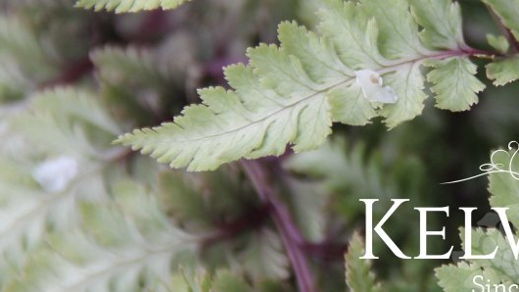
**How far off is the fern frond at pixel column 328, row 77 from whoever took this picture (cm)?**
~24.3 cm.

